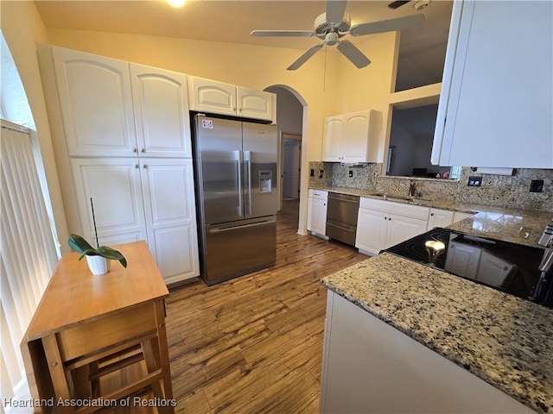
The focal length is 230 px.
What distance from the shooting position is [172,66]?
2.69 metres

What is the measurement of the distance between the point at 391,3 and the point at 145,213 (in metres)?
3.31

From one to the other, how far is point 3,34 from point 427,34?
14.1 feet

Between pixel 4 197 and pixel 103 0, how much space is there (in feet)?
5.95

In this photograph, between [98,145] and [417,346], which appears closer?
[417,346]

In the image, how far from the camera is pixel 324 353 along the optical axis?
1.03 m

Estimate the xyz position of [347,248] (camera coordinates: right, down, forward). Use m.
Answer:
(1.17, 0.69, 3.71)

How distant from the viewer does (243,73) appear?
10.4 feet

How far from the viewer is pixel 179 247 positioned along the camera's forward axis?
7.96 feet

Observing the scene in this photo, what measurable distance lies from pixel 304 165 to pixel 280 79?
4.71 ft

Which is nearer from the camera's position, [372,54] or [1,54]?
[1,54]

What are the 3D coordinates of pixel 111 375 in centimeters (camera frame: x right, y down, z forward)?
(-111, 114, 152)

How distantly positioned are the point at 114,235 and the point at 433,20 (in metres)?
4.33

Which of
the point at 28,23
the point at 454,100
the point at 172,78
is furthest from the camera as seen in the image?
the point at 172,78

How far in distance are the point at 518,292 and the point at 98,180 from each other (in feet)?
9.01

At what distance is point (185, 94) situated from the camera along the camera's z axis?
222 centimetres

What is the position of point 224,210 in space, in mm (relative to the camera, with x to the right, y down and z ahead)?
(-581, 34, 2516)

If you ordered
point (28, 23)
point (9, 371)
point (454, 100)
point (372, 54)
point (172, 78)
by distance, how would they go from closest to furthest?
point (454, 100) < point (9, 371) < point (28, 23) < point (172, 78) < point (372, 54)

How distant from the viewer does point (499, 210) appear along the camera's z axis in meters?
2.38

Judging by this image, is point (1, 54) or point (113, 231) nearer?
point (1, 54)

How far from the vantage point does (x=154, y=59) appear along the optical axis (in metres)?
2.59

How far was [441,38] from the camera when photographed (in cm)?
319

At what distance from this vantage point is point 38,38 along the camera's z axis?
5.79 ft
